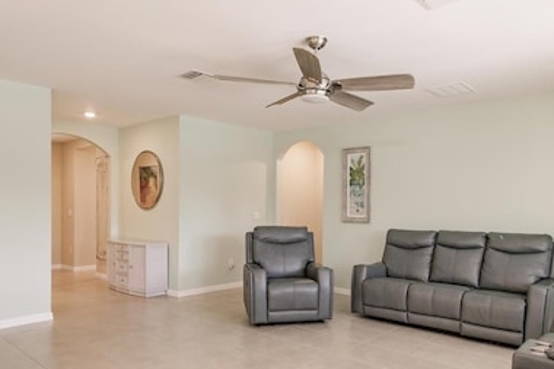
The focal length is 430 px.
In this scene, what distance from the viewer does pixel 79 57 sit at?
393 centimetres

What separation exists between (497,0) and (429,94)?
2151mm

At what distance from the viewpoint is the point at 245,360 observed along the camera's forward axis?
11.5 ft

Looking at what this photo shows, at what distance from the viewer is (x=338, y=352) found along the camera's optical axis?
3.66 meters

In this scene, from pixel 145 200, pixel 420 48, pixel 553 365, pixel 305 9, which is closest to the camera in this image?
pixel 553 365

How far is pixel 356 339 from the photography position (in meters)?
4.03

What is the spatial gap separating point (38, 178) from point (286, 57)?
316 centimetres

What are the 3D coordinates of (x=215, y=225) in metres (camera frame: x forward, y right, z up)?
(6.70, -0.93, -0.65)

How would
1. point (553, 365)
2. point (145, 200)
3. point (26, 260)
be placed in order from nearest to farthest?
point (553, 365) < point (26, 260) < point (145, 200)

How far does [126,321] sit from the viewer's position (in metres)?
4.82

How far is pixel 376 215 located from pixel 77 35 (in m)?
4.14

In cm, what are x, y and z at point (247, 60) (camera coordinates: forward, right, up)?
(378, -23, 103)

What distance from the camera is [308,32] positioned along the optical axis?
316 cm

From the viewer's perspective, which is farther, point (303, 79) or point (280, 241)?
point (280, 241)

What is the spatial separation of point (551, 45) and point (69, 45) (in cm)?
377

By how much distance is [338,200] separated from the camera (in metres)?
6.47

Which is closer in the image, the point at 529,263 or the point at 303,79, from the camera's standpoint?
the point at 303,79

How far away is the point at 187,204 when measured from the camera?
6362 millimetres

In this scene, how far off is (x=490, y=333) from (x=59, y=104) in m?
5.70

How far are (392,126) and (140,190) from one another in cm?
405

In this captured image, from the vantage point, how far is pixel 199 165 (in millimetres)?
6528

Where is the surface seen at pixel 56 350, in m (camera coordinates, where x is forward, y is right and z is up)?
(3.85, -1.93, -1.48)
